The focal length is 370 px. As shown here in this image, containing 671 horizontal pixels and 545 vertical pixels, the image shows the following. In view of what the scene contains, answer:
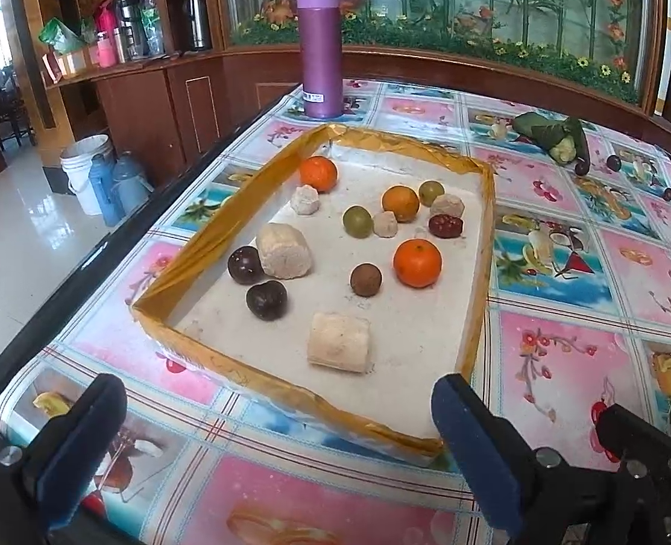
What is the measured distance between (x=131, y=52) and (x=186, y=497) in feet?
6.139

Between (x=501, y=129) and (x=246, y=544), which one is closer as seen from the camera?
(x=246, y=544)

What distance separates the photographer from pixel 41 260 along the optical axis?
4.691 feet

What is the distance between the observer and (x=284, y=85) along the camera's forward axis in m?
1.334

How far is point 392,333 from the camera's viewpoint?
237 mm

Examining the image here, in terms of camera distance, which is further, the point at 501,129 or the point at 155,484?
the point at 501,129

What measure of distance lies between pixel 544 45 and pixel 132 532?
64.73 inches

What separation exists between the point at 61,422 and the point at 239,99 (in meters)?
1.586

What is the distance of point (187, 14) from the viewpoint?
1233mm

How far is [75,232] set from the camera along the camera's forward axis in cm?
159.9

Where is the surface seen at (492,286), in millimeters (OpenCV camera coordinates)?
(125, 11, 275)

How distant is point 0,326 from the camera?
1.107 m

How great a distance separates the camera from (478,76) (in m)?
1.149

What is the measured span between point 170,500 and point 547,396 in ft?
0.745

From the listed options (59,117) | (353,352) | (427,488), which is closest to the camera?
(427,488)

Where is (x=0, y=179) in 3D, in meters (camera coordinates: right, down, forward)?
(-2.957, -0.857, 2.221)

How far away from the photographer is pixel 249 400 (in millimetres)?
197
